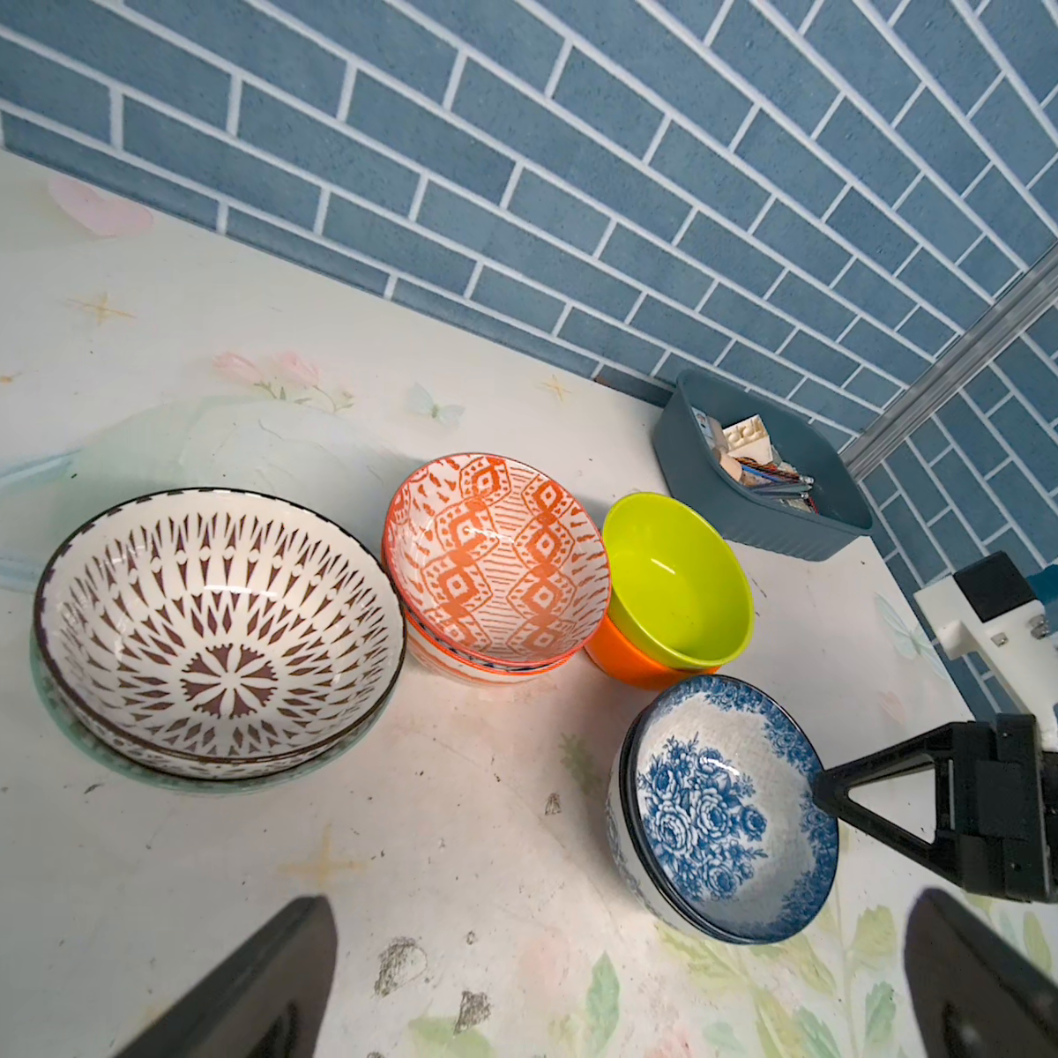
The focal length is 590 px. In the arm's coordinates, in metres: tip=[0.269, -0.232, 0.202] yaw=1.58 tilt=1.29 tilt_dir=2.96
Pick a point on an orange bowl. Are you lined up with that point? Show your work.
Orange bowl: pixel (632, 665)
Spot straight below the gripper: (320, 1053)
Offset right in the picture ≈ 0.108 m
Offset up in the picture ≈ 0.171 m
Picture right, in the arm's axes = (cos(yaw), sin(yaw)) = (cos(1.58), sin(1.58)) = (-0.009, 1.000)
Picture up, in the arm's axes = (-sin(yaw), cos(yaw)) = (-1.000, -0.009)
Move = offset right · picture right + offset up · picture up = 0.108 · (-0.009, 1.000) + 0.171 · (-1.000, -0.009) = (-0.172, 0.106) m
Goal = tip + move = (0.269, -0.232) + (-0.172, 0.106) = (0.097, -0.126) m
Distance to move = √((-0.172)² + 0.106²) = 0.202 m
Lined up (within 0.02 m)? 0.202 ≥ 0.02, so no
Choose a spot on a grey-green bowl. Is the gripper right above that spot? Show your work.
Grey-green bowl: pixel (93, 748)
Spot straight below the gripper: (320, 1053)
Offset right in the picture ≈ -0.100 m
Offset up in the picture ≈ 0.060 m
Picture right, in the arm's axes = (cos(yaw), sin(yaw)) = (cos(1.58), sin(1.58)) = (-0.009, 1.000)
Picture up, in the arm's axes = (-sin(yaw), cos(yaw)) = (-1.000, -0.009)
Move = offset right · picture right + offset up · picture up = -0.100 · (-0.009, 1.000) + 0.060 · (-1.000, -0.009) = (-0.059, -0.101) m
Goal = tip + move = (0.269, -0.232) + (-0.059, -0.101) = (0.210, -0.333) m
Distance to move = √((-0.059)² + (-0.101)²) = 0.117 m
Lined up (within 0.02 m)? 0.117 ≥ 0.02, so no
